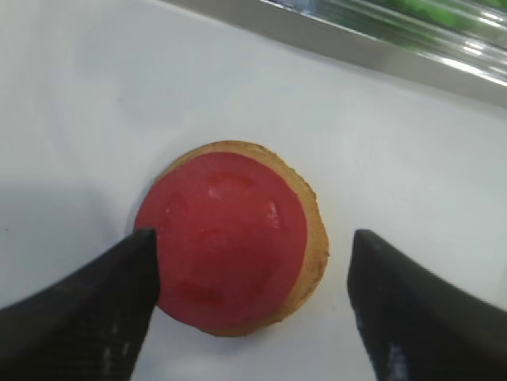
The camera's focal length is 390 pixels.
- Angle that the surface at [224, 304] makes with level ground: 24°
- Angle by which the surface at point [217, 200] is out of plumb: 70°
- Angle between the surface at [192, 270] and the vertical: 79°
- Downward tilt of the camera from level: 87°
